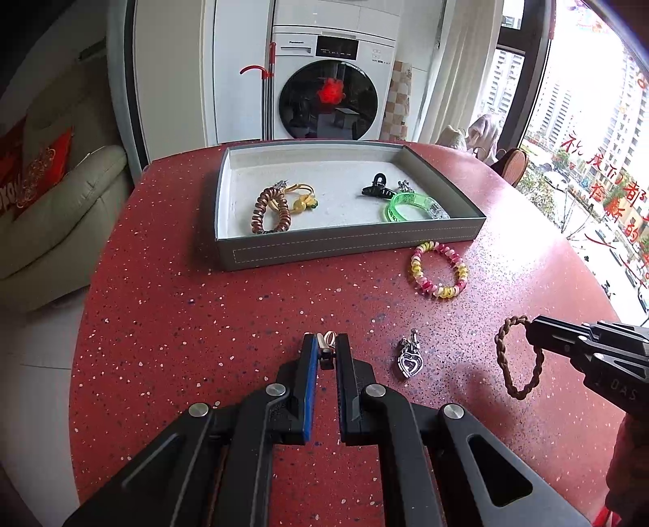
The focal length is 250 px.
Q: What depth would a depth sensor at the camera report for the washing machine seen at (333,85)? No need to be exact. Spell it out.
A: Nine hundred thirty-two millimetres
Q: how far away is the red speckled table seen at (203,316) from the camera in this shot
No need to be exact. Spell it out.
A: One hundred seventy-five millimetres
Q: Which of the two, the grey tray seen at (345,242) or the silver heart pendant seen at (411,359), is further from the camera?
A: The grey tray
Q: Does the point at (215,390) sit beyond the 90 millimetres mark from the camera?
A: Yep
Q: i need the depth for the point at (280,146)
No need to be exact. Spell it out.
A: Three hundred twenty-four millimetres
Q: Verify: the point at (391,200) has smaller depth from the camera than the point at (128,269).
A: Nope
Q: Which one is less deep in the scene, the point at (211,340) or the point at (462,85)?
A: The point at (211,340)
